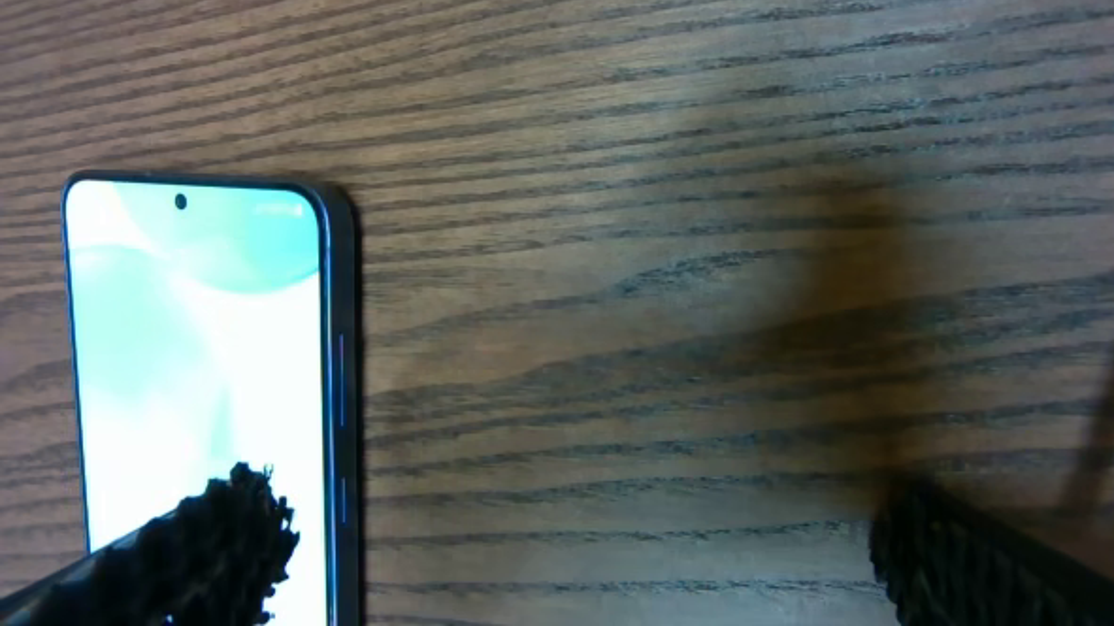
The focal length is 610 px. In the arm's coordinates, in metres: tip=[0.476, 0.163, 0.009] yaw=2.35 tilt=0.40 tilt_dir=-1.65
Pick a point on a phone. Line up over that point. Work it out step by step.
Phone: pixel (215, 332)
Going straight down, the gripper lands at: (622, 464)
Offset right in the image ≈ -0.086 m
Offset up in the image ≈ 0.020 m
Image right, in the arm's axes = (cos(yaw), sin(yaw)) = (cos(2.35), sin(2.35)) = (-0.703, 0.711)
Image up, in the arm's axes = (-sin(yaw), cos(yaw)) = (-0.711, -0.703)
Move = offset right × image right + offset up × image up = -0.086 × (-0.703, 0.711) + 0.020 × (-0.711, -0.703) = (0.046, -0.075) m
New position = tip + move = (0.476, 0.163) + (0.046, -0.075) = (0.522, 0.088) m
Distance to move = √(0.046² + (-0.075)²) = 0.088 m
Lined up to begin with (within 0.02 m)? 0.088 ≥ 0.02, so no
